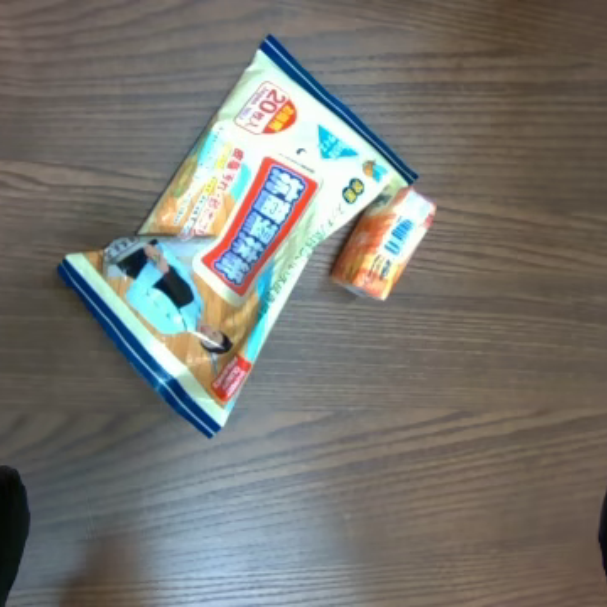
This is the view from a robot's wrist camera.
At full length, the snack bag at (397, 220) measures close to 7.7cm.
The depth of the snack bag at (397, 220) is 35.6cm.
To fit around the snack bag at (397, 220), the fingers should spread 4.0cm.
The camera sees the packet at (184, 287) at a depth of 32.9cm.
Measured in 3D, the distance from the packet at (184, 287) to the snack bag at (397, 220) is 14.2cm.
